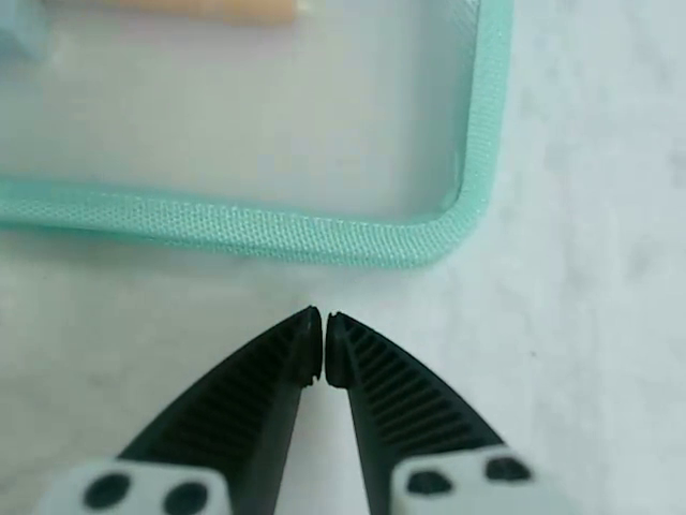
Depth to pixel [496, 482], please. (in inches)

Roughly 3.0 inches from the viewpoint.

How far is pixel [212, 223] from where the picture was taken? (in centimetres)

I'd estimate 15.0 centimetres.

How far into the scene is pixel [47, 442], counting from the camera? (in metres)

About 0.151 metres from the camera.

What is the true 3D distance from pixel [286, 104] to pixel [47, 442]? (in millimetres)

Straight line: 133 millimetres.

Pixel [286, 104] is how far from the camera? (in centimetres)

16.8 centimetres.

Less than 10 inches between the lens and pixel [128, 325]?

yes

